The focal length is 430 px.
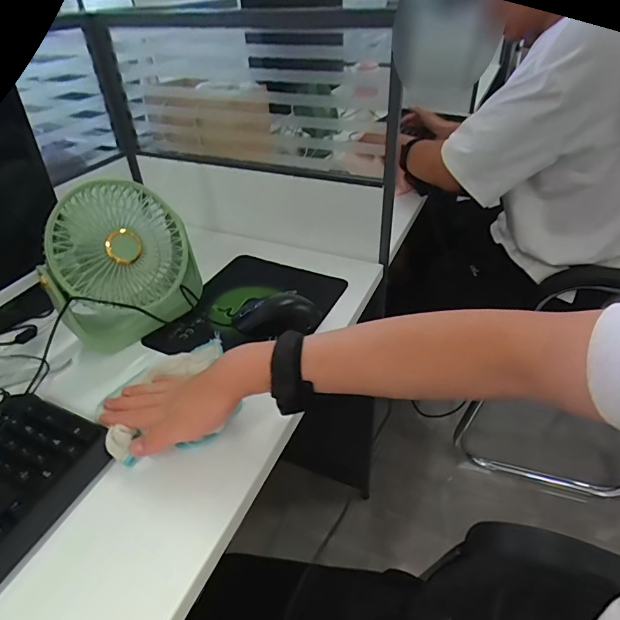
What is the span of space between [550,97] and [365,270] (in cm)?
41.2

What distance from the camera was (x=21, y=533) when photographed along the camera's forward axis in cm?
37.2

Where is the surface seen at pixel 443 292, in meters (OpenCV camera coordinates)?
(0.321, -0.042, 1.046)

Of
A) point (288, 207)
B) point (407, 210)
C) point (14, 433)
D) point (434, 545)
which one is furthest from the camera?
point (434, 545)

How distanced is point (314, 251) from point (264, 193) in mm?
127

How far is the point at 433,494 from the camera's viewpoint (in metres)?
1.210

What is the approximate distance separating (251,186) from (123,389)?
392mm

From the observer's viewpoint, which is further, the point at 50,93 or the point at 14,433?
the point at 50,93

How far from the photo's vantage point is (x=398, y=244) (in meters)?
1.011

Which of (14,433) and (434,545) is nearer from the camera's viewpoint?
(14,433)

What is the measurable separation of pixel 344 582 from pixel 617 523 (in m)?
0.929

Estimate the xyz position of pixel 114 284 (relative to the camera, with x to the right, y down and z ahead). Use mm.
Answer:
(-247, -32, 549)

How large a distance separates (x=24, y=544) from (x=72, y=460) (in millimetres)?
75

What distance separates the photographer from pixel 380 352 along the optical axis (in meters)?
0.349

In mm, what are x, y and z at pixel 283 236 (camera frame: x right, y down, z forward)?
(-46, -128, 759)

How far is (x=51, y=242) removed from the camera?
48.4 cm

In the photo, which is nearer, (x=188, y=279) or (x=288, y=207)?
(x=188, y=279)

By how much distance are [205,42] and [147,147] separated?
0.862 ft

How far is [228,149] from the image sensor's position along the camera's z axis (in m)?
0.763

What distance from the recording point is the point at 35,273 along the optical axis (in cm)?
49.2

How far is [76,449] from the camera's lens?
427mm

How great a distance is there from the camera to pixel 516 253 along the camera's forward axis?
0.943 meters

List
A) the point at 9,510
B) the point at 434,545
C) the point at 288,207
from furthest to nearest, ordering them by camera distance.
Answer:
the point at 434,545 > the point at 288,207 > the point at 9,510
